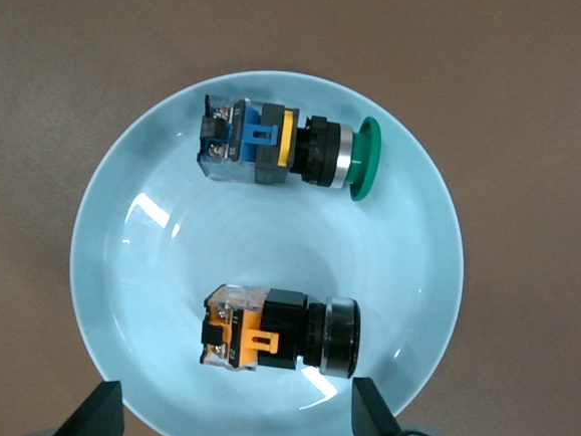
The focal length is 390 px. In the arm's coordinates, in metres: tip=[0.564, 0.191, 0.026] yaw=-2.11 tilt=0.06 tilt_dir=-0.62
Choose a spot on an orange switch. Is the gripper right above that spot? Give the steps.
Orange switch: pixel (276, 333)
Spot straight below the gripper: (243, 359)
Offset right in the picture ≈ 0.016 m
Offset up in the picture ≈ 0.024 m
Picture right, in the arm's axes = (cos(yaw), sin(yaw)) = (cos(-2.11), sin(-2.11)) = (-0.513, -0.858)
Picture up, in the arm's axes = (-sin(yaw), cos(yaw)) = (0.858, -0.513)
Move = offset right * picture right + offset up * picture up = 0.016 * (-0.513, -0.858) + 0.024 * (0.858, -0.513) = (0.012, -0.026) m
New position = tip + move = (0.564, 0.191) + (0.012, -0.026) = (0.576, 0.165) m
Length of the move = sqrt(0.012^2 + (-0.026)^2) = 0.029 m
Lined up (within 0.02 m)? 0.029 >= 0.02, so no
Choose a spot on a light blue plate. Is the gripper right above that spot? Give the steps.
Light blue plate: pixel (150, 296)
Spot straight below the gripper: (243, 359)
Offset right in the picture ≈ -0.047 m
Offset up in the picture ≈ 0.034 m
Picture right, in the arm's axes = (cos(yaw), sin(yaw)) = (cos(-2.11), sin(-2.11)) = (-0.513, -0.858)
Picture up, in the arm's axes = (-sin(yaw), cos(yaw)) = (0.858, -0.513)
Move = offset right * picture right + offset up * picture up = -0.047 * (-0.513, -0.858) + 0.034 * (0.858, -0.513) = (0.053, 0.023) m
New position = tip + move = (0.564, 0.191) + (0.053, 0.023) = (0.617, 0.214) m
Length of the move = sqrt(0.053^2 + 0.023^2) = 0.058 m
Lined up (within 0.02 m)? 0.058 >= 0.02, so no
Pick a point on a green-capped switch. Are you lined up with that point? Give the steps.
Green-capped switch: pixel (286, 154)
Spot straight below the gripper: (243, 359)
Offset right in the picture ≈ 0.022 m
Offset up in the picture ≈ 0.098 m
Picture right, in the arm's axes = (cos(yaw), sin(yaw)) = (cos(-2.11), sin(-2.11)) = (-0.513, -0.858)
Picture up, in the arm's axes = (-sin(yaw), cos(yaw)) = (0.858, -0.513)
Move = offset right * picture right + offset up * picture up = 0.022 * (-0.513, -0.858) + 0.098 * (0.858, -0.513) = (0.073, -0.069) m
New position = tip + move = (0.564, 0.191) + (0.073, -0.069) = (0.637, 0.122) m
Length of the move = sqrt(0.073^2 + (-0.069)^2) = 0.100 m
Lined up (within 0.02 m)? 0.100 >= 0.02, so no
